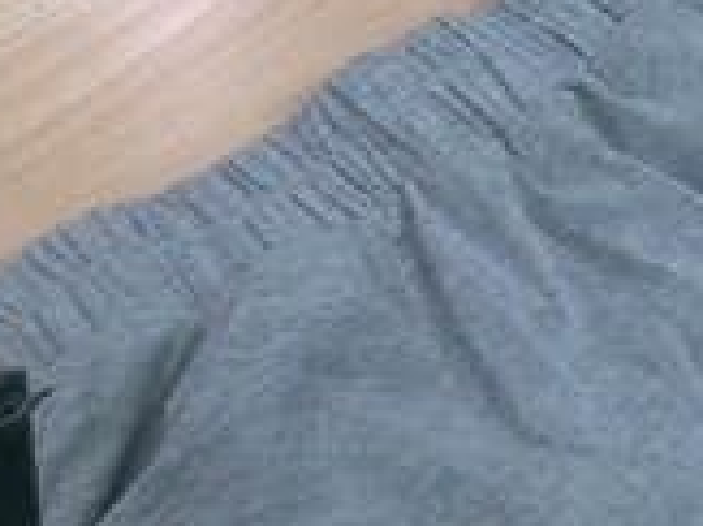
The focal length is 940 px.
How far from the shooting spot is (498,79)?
0.28 meters

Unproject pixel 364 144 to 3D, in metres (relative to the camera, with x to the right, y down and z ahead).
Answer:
(0.003, -0.032, 0.265)

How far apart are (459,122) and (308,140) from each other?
0.142 feet

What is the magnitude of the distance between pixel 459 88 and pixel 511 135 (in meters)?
0.02

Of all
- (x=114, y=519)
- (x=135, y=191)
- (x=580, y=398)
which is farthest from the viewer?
(x=135, y=191)

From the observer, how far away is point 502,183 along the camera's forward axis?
26.2 cm

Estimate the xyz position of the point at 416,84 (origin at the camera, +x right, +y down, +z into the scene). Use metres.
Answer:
(0.018, -0.050, 0.275)

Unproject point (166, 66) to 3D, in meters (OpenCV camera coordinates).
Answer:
(-0.058, -0.060, 0.295)

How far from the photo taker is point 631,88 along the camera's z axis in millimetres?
287

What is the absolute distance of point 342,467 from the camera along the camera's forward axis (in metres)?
0.20

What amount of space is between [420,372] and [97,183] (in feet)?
0.37

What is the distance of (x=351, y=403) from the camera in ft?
0.68

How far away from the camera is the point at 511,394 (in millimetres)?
228

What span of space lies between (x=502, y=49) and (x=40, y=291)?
0.16 meters

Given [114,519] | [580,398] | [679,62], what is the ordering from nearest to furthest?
[114,519], [580,398], [679,62]

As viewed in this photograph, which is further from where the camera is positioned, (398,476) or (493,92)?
(493,92)

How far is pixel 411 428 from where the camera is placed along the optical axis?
21.1 cm

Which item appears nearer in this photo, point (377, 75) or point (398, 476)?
point (398, 476)

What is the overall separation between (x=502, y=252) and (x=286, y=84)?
0.303ft

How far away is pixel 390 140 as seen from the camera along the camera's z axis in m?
0.26

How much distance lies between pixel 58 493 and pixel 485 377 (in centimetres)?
10.3

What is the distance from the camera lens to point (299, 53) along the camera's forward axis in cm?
30.5

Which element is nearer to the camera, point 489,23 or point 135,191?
point 135,191
